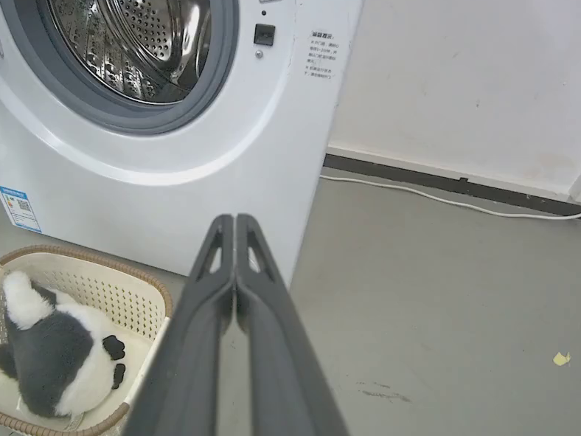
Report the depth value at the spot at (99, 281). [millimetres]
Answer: About 546 millimetres.
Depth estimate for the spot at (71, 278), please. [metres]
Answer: About 0.549 metres.
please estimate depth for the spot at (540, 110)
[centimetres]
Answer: About 91.3 centimetres.
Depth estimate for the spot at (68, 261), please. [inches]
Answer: About 20.9 inches.
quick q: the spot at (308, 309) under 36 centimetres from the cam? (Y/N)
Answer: N.
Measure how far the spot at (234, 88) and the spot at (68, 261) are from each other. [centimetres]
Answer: About 37.8 centimetres.
